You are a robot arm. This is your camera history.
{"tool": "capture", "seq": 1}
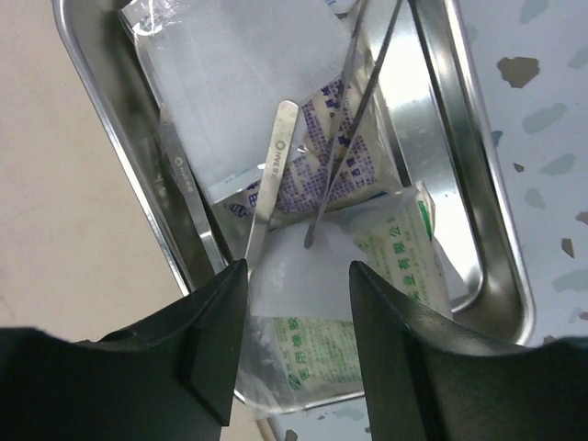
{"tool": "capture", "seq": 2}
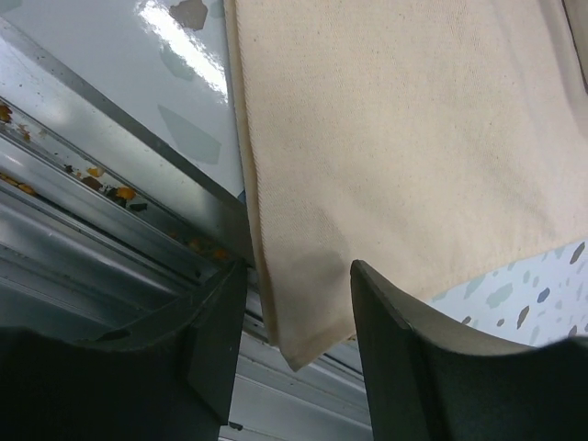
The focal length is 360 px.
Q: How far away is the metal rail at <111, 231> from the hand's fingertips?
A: Approximately 7.1 centimetres
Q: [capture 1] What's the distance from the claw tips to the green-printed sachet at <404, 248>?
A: Approximately 5.1 centimetres
